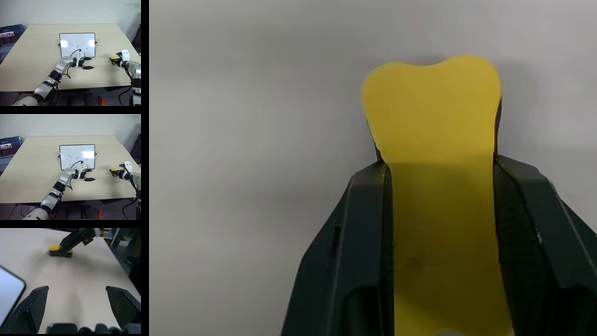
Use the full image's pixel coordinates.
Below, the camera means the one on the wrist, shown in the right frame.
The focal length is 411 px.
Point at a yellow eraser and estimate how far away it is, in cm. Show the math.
Pixel: (432, 110)
Edge pixels: (429, 65), (445, 332)
Size in the image = √((445 − 429)² + (332 − 65)²) = 267 px
Actual size ≈ 5.9 cm
Distance from the camera = focal length × actual size / size in the image = 411 × 5.9 / 267 = 9.1 cm
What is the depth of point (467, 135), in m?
0.093
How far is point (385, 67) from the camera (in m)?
0.097
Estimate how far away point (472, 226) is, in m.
0.089
